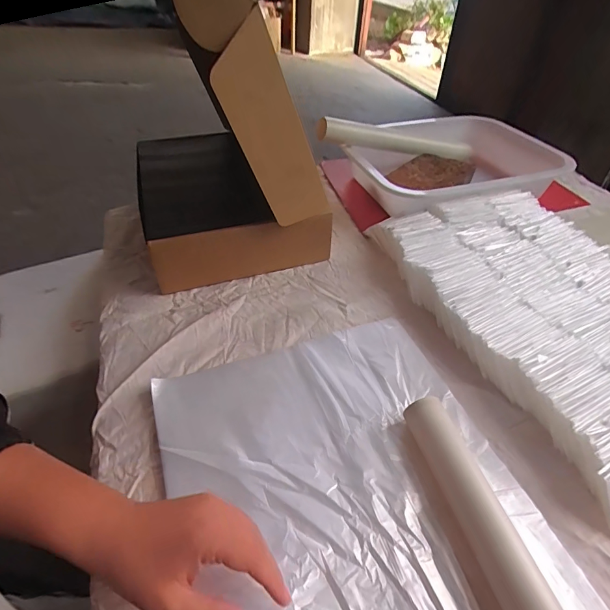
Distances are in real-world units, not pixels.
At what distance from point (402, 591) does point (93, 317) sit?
61.6 cm

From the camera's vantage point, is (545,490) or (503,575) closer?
(503,575)

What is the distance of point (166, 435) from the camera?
0.392 meters

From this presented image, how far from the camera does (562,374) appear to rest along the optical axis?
0.412 meters

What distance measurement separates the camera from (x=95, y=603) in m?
0.314

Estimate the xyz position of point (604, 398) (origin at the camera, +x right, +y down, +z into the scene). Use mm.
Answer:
(296, 93, 392)

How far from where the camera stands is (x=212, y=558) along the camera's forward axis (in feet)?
0.830

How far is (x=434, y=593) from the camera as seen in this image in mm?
311

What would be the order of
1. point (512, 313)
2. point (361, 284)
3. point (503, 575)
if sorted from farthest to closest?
point (361, 284) → point (512, 313) → point (503, 575)

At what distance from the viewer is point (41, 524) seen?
0.254 meters

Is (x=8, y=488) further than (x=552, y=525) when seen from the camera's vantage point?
No

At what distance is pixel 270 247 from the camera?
0.558 meters

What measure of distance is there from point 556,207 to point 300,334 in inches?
22.32

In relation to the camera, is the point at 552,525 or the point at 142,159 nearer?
the point at 552,525

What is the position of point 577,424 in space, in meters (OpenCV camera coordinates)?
(0.258, 0.113, 0.375)

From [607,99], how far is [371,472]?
1.968 m

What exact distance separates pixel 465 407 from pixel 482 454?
0.055 metres

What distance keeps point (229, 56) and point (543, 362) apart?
45.0 centimetres

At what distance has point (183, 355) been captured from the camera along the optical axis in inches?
18.85

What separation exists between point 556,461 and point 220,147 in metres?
0.677

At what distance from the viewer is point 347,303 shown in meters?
0.538

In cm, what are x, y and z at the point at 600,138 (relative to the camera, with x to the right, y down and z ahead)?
(123.1, -69.5, 165.1)

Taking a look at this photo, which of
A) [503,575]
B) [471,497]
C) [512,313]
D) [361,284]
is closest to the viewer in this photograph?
[503,575]
